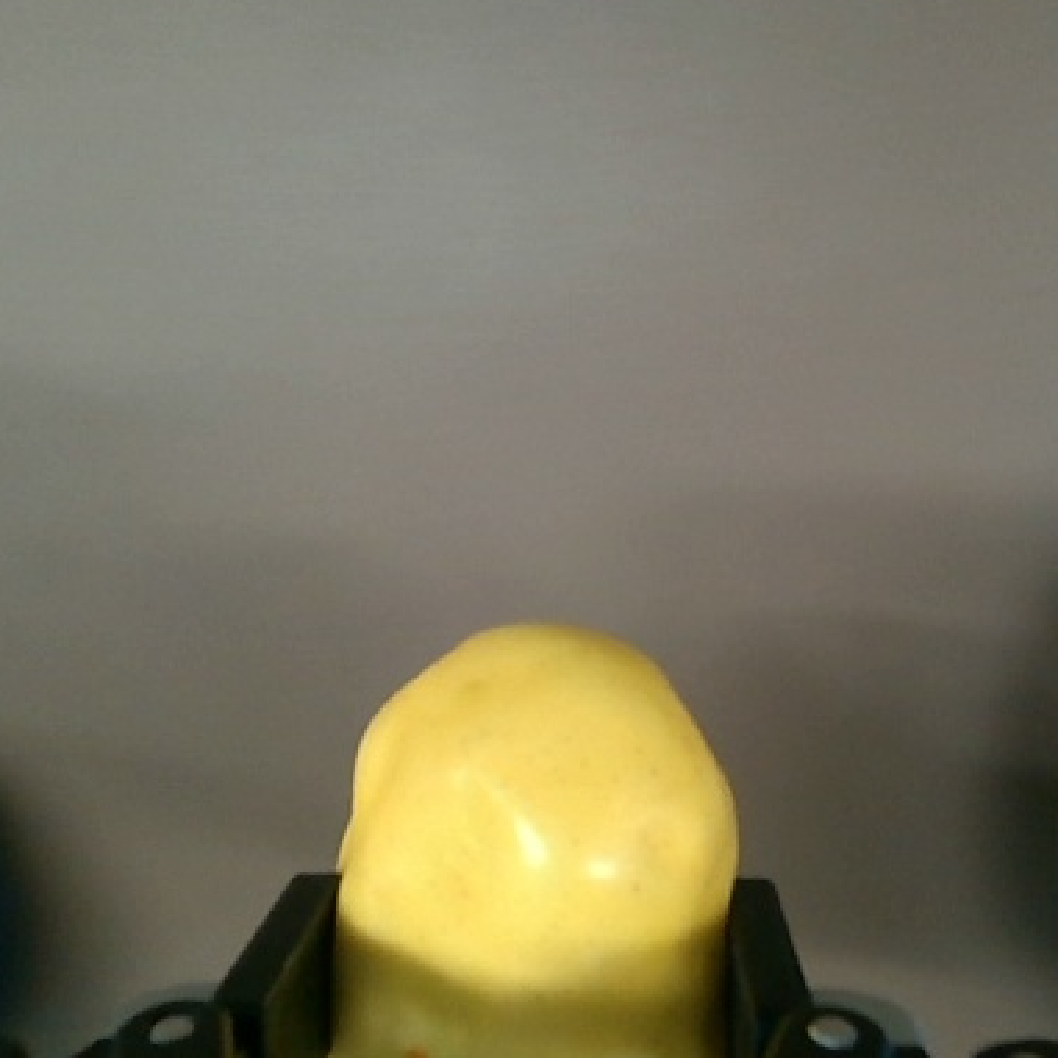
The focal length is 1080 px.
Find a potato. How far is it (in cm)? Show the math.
Position in the image: (537, 901)
Edges: (337, 913), (728, 913)
Span in pixels = 728 - 337 = 391 px
Actual span ≈ 5.3 cm
Distance = focal length * actual span / span in pixels = 1080 * 5.3 / 391 = 14.6 cm
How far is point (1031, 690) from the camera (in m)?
0.28
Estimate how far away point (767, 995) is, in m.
0.12
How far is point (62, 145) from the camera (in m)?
0.30
